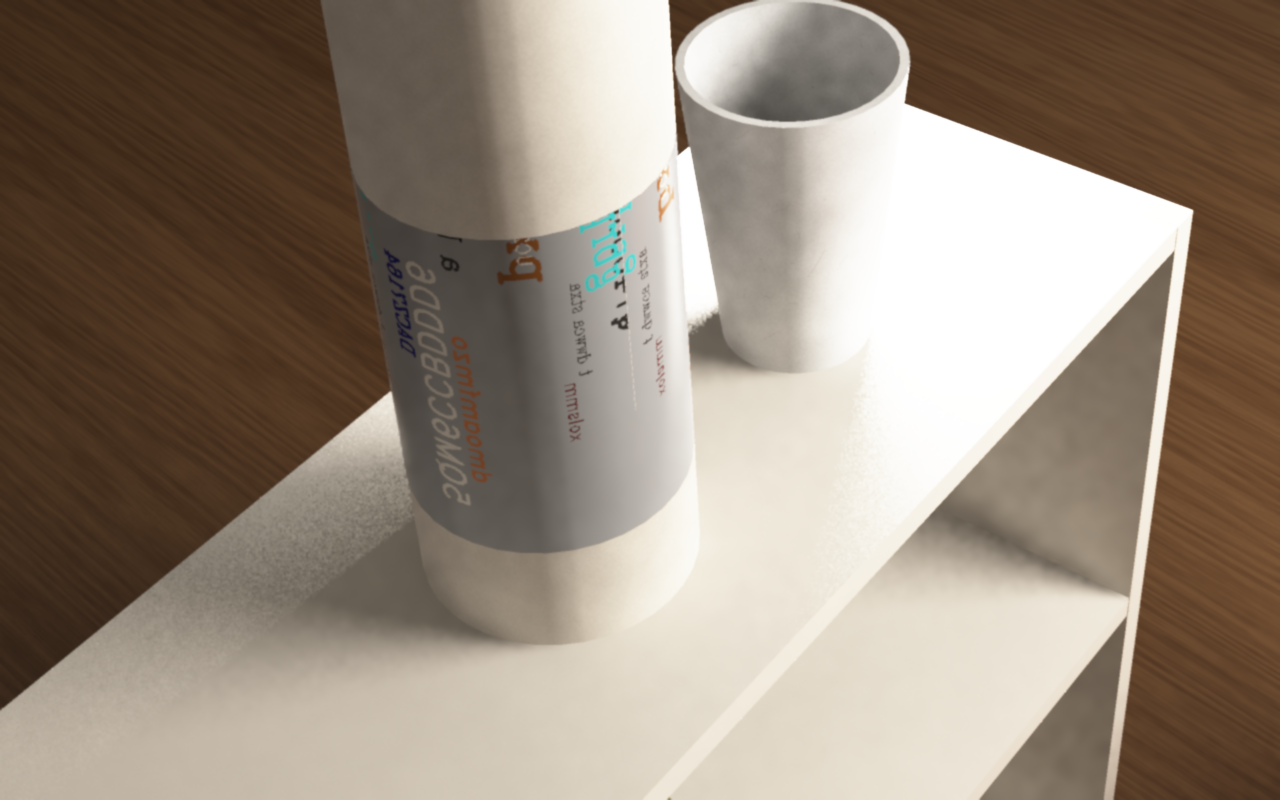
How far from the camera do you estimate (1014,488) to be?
93.7 centimetres

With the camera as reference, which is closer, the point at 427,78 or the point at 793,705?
the point at 427,78

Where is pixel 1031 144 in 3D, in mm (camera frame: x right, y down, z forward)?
(270, -176, 1523)

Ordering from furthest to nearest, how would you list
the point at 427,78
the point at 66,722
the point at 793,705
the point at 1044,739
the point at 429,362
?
the point at 1044,739
the point at 793,705
the point at 66,722
the point at 429,362
the point at 427,78

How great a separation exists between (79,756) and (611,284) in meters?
0.215

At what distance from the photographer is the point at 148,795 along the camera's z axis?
0.634m

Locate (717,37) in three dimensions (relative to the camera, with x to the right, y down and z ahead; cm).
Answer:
(2.5, -11.8, 72.1)

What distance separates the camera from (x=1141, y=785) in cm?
111.5

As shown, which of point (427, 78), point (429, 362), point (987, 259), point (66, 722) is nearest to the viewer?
point (427, 78)

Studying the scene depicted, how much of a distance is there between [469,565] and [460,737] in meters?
0.050

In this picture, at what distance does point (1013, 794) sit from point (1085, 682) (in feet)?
0.351

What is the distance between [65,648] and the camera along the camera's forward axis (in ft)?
4.029

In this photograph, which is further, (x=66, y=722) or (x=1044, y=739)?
(x=1044, y=739)

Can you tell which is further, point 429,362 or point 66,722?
point 66,722

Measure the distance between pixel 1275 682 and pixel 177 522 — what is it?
62.4 centimetres

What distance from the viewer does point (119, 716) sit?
25.86 inches

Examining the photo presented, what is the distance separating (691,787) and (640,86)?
0.392m

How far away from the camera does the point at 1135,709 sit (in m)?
1.151

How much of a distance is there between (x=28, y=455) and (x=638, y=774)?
2.666 feet

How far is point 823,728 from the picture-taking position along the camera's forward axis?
2.917 ft

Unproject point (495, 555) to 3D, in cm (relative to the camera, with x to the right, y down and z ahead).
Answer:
(-4.2, 4.5, 64.5)

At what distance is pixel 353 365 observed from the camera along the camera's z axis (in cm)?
139.3

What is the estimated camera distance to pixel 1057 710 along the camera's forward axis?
100.6 cm
